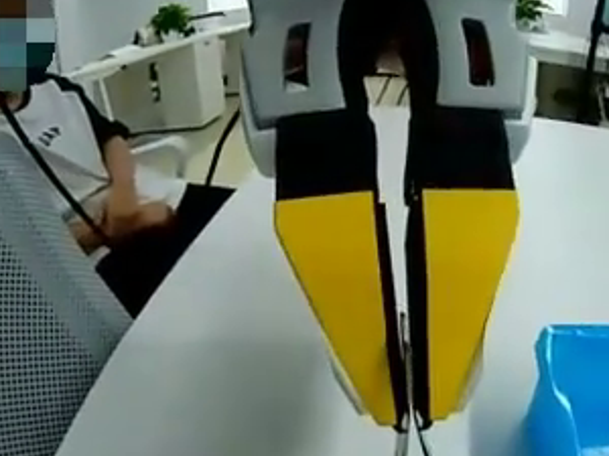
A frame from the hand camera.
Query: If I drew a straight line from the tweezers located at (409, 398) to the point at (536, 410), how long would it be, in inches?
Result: 4.3
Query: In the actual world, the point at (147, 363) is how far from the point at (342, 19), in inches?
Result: 8.3
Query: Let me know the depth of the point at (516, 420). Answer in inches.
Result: 6.7
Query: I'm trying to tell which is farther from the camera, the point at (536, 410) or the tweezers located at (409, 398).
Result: point at (536, 410)
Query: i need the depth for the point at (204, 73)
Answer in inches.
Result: 126.9
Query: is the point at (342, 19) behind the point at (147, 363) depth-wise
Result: no
